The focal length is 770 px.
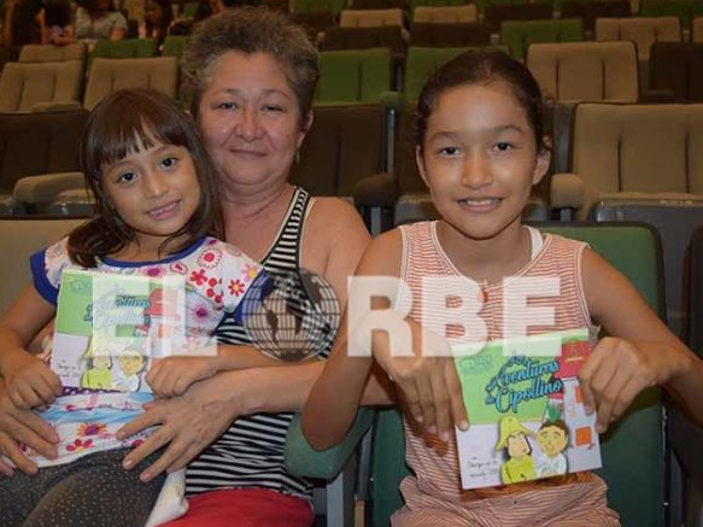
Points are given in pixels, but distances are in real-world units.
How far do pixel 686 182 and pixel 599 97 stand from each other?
1.62 meters

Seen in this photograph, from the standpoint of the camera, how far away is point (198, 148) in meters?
1.45

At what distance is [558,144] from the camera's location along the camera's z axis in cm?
334

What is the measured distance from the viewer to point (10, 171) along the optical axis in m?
3.67

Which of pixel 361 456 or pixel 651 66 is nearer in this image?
pixel 361 456

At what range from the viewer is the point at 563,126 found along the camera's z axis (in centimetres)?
334

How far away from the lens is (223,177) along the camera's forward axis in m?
1.56

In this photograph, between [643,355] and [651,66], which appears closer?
[643,355]

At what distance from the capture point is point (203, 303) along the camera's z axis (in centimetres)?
140

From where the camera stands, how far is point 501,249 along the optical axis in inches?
53.6

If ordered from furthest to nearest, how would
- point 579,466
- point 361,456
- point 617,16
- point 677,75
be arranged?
1. point 617,16
2. point 677,75
3. point 361,456
4. point 579,466

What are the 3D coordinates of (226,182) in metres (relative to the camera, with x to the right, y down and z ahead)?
(-0.26, -0.16, 1.56)

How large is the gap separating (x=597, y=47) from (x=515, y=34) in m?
1.64

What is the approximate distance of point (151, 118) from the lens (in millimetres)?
1403

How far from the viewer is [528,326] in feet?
4.31

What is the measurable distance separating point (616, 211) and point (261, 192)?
1100 mm

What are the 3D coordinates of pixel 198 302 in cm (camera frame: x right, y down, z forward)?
(-28, 7, 139)

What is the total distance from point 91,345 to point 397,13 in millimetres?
6578

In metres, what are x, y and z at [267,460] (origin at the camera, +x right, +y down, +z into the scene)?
(-0.16, 0.36, 1.42)

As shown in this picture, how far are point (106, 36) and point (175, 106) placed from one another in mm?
6948

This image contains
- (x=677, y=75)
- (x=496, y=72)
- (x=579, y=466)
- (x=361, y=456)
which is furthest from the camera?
(x=677, y=75)

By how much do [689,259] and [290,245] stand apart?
79 centimetres

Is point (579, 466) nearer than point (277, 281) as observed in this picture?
Yes
